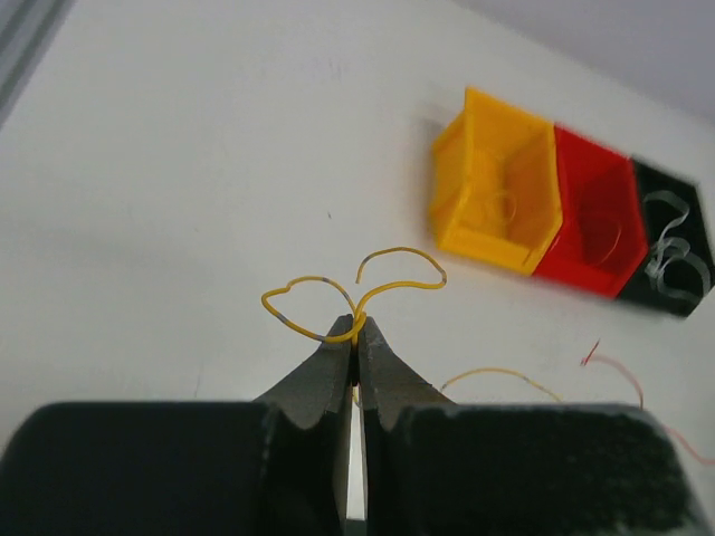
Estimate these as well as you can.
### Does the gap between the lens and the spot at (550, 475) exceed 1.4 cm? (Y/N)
Y

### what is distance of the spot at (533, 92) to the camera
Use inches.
About 25.3 in

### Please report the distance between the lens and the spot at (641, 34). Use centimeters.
About 68.0 cm

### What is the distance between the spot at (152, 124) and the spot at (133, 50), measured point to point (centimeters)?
About 8.9 cm

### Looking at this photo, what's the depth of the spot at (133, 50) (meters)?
About 0.435 m

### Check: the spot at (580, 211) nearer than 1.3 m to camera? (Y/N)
Y

